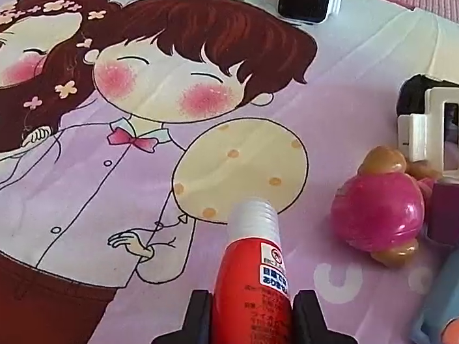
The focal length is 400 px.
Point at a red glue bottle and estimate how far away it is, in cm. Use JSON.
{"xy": [252, 332], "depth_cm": 10.0}
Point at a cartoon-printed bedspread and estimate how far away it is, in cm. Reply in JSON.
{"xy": [6, 203], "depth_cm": 16.2}
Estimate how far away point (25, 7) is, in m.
0.25
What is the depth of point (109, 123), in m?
0.20
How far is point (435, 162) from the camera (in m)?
0.18
